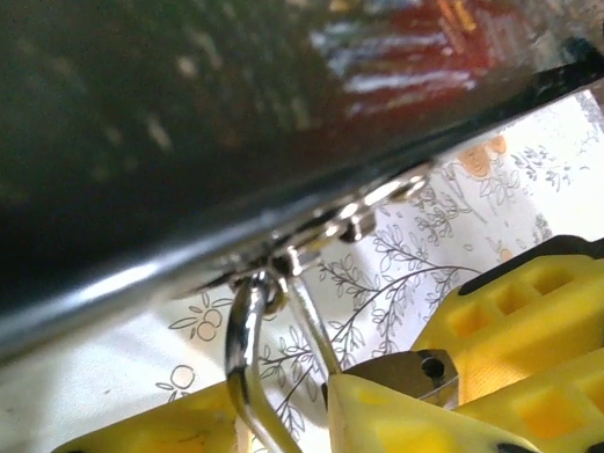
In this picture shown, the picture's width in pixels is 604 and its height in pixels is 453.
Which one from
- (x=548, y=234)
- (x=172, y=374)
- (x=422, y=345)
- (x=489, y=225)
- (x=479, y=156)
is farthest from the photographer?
(x=548, y=234)

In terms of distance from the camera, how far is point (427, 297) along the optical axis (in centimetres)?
17.8

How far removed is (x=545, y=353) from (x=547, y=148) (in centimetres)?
26.6

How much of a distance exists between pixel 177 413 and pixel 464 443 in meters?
0.045

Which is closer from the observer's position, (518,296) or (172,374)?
(172,374)

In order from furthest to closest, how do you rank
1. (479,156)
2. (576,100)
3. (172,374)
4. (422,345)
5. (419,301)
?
(576,100)
(479,156)
(419,301)
(422,345)
(172,374)

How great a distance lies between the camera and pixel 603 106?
541mm

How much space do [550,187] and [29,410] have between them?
0.324m

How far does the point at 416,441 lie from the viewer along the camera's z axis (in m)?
0.072

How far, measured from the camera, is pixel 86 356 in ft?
0.306

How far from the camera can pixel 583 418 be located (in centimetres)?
8.8

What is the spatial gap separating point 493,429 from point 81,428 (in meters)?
0.077

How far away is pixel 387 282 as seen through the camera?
6.55 inches

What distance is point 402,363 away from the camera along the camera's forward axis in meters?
0.106

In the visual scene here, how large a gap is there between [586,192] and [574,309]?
0.291 metres

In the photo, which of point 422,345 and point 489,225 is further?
point 489,225

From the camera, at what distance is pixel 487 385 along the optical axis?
0.395ft

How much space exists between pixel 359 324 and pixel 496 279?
0.044 meters

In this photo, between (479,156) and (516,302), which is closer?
(516,302)

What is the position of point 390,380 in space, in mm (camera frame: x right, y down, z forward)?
(20, 34, 101)

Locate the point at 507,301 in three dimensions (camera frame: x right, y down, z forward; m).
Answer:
(0.057, 0.021, 0.128)

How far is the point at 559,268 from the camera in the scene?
0.414 ft

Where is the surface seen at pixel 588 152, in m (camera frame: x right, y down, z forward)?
(0.252, -0.065, 0.406)
